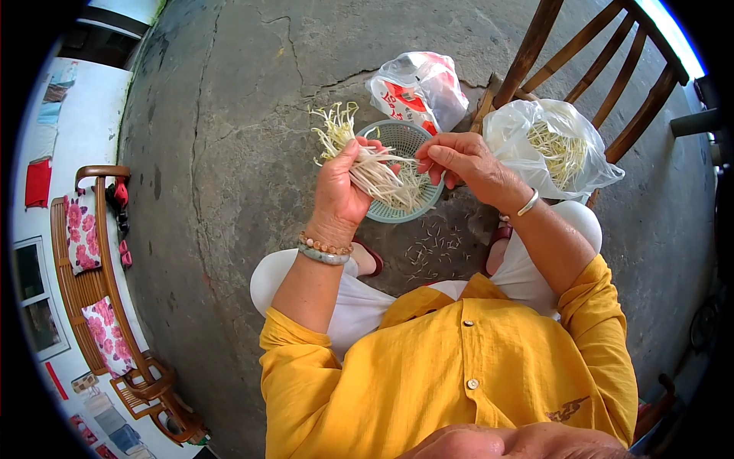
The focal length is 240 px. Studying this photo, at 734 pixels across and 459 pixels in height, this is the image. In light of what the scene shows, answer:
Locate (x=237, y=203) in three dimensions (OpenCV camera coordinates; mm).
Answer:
(-538, -84, 811)

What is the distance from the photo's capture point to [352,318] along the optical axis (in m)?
0.380

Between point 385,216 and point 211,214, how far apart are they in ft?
2.481

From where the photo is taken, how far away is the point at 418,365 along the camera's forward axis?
21.9cm

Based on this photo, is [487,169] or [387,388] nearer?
[387,388]

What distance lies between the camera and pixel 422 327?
0.266m

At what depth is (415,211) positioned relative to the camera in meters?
0.630

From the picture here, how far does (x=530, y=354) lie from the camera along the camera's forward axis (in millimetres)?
189

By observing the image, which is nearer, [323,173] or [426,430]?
[426,430]

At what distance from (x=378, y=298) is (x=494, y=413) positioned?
30.9 cm

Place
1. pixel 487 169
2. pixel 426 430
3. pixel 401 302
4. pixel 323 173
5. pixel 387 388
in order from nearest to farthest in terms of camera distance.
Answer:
pixel 426 430, pixel 387 388, pixel 487 169, pixel 323 173, pixel 401 302

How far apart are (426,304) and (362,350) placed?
0.151 meters

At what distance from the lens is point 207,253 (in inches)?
33.88

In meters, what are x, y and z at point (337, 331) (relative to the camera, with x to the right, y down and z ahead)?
(-0.064, 0.182, 0.368)

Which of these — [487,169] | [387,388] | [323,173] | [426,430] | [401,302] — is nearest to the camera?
[426,430]

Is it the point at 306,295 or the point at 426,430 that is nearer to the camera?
the point at 426,430

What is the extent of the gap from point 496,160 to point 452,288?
0.763ft

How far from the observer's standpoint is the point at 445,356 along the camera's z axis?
8.82 inches

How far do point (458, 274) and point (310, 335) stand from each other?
547 mm

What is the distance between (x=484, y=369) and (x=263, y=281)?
32.5 cm

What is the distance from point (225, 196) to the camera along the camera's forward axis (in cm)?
81.6

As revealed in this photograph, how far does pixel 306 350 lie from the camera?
259 mm

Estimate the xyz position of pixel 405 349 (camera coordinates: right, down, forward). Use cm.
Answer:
(3.5, 14.2, 24.0)
